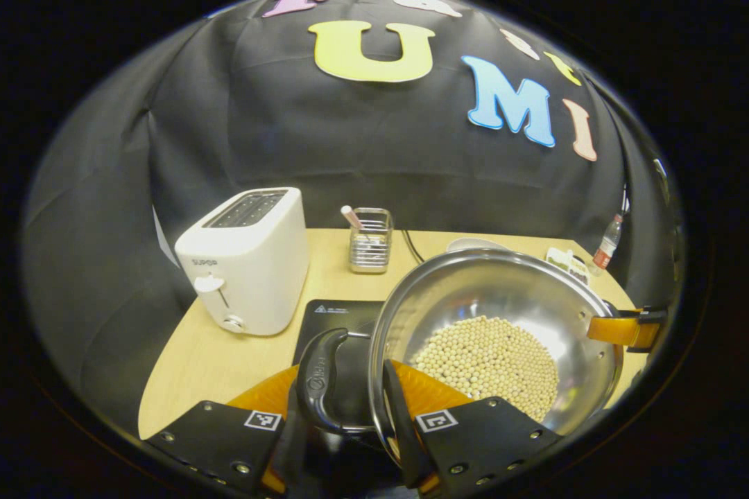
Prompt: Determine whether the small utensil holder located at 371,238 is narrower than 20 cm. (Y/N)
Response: Y.

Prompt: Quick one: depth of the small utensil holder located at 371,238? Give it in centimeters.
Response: 42.0 cm from the camera.

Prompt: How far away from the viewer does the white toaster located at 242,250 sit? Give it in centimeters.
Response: It's about 20.3 cm away.

